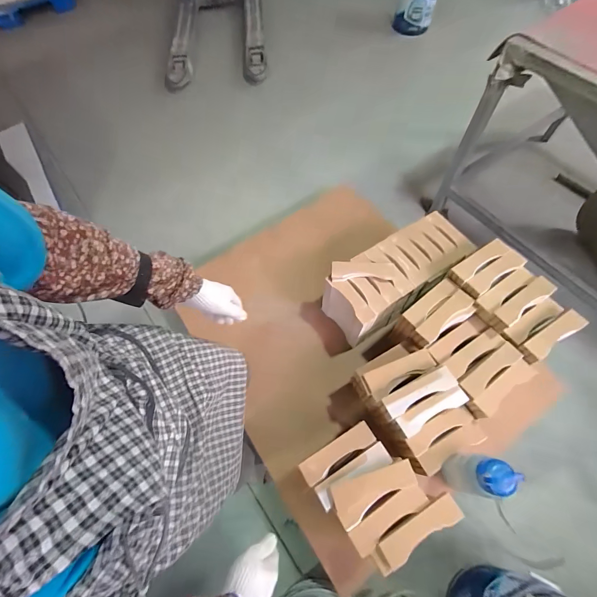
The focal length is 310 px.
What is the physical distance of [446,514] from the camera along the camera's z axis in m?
0.68

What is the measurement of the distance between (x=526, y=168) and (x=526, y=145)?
0.891 feet

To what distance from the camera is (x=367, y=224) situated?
53.18 inches

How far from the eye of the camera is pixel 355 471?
2.426 ft

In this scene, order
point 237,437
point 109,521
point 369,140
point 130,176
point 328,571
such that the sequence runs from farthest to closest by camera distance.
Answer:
point 130,176, point 369,140, point 328,571, point 237,437, point 109,521

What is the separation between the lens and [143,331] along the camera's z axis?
21.91 inches

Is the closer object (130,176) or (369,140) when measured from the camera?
(369,140)

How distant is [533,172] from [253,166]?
170.0 centimetres

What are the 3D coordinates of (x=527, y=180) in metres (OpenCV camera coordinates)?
(1.114, -0.571, 1.515)

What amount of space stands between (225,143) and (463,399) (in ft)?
7.34

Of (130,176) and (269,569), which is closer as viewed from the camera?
(269,569)

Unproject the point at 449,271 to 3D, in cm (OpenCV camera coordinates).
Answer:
(44.9, -8.0, 92.8)

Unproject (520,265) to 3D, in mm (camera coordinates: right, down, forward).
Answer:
(631, -95, 889)

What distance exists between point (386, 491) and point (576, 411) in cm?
84.6

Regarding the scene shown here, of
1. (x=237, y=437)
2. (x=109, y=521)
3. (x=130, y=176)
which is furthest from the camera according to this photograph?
(x=130, y=176)

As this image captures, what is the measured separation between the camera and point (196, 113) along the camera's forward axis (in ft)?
7.39

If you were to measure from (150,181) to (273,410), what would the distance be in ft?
6.53

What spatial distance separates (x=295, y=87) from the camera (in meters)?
2.23

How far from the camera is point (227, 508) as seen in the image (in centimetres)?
101.6

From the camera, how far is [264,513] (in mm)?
1022

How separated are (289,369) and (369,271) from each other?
1.479ft

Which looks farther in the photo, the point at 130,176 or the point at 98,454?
the point at 130,176

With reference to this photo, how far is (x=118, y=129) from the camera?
225.2cm
